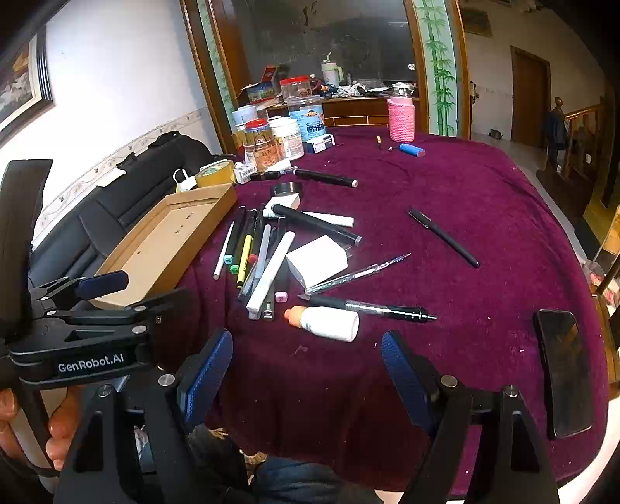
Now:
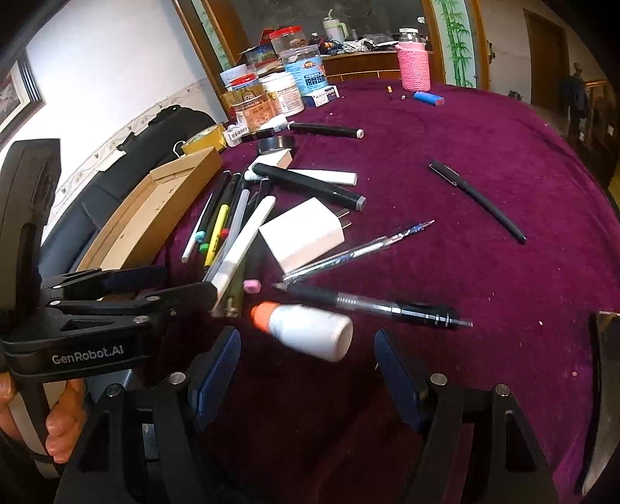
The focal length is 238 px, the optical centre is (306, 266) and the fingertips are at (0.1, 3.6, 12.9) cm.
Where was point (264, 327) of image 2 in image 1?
[296, 324]
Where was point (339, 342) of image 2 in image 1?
[352, 329]
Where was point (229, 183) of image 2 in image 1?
[248, 218]
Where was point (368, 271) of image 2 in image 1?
[365, 287]
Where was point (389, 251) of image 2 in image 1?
[379, 274]
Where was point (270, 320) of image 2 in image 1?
[301, 318]
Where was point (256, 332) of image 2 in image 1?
[289, 328]
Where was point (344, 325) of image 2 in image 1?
[354, 318]
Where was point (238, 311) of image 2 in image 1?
[273, 313]
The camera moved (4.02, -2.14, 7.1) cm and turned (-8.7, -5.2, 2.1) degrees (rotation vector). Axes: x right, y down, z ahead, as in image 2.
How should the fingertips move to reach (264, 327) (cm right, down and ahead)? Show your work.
Same point in image 1: (296, 324)
Lens distortion: small
With the camera's turn undone = (296, 324) rotated by (8.7, 5.2, -2.1) degrees = (319, 287)
Disparity in x = 319 - 264 = 55 px
Pixels from centre = 319 - 306 = 13 px
Depth = (focal length · move right - pixels from centre · move ahead) / disparity = (238 · 4.02 - 13 · 7.1) / 55 = (956.76 - 92.3) / 55 = 864.46 / 55 = 15.7 cm
Right of the camera ≈ -2.9 cm
Down from the camera ≈ 4.1 cm
Offset = (right, down, depth) - fingertips = (-2.9, 4.1, 15.7) - (0.1, 3.6, 12.9) = (-3.0, 0.5, 2.8) cm
If I closed now, would that point be between the fingertips? no
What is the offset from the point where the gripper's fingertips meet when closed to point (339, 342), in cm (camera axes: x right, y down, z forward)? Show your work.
Same point in image 1: (352, 329)
Lens distortion: small
With the camera's turn undone = (352, 329) rotated by (8.7, 5.2, -2.1) degrees = (375, 290)
Disparity in y = 290 - 342 = -52 px
Pixels from centre = 290 - 266 = 24 px
Depth = (focal length · move down - pixels from centre · move ahead) / disparity = (238 · (-2.14) - 24 · 7.1) / (-52) = (-509.32 - 170.4) / (-52) = -679.72 / (-52) = 13.1 cm
Right of the camera = (x - centre x) · depth / focal length = (339 - 306) · 13.1 / 238 = 1.8 cm
Down from the camera = (y - centre y) · depth / focal length = (342 - 266) · 13.1 / 238 = 4.2 cm
Offset = (right, down, depth) - fingertips = (1.8, 4.2, 13.1) - (0.1, 3.6, 12.9) = (1.7, 0.6, 0.2) cm
If I closed now, would that point be between the fingertips? yes
